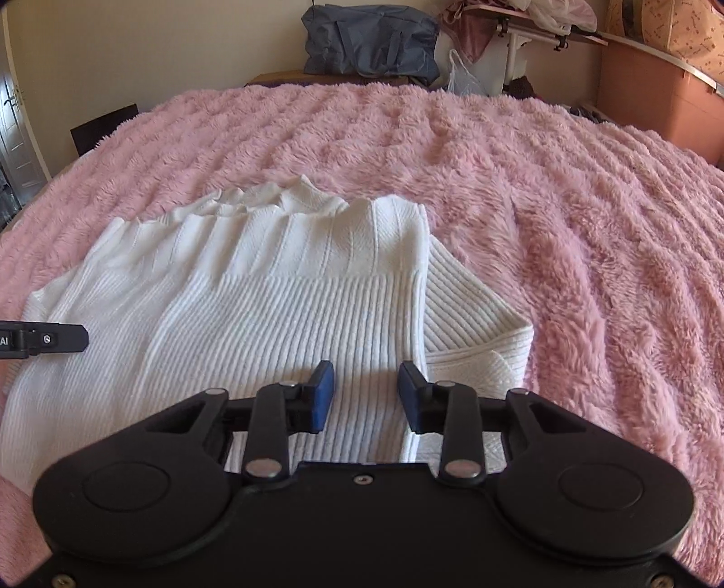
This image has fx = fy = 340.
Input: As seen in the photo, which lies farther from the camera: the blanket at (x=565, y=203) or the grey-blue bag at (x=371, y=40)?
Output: grey-blue bag
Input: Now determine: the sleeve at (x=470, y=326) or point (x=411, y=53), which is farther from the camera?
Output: point (x=411, y=53)
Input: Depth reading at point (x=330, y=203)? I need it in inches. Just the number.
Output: 10.8
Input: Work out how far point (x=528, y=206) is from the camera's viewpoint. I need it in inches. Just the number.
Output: 11.1
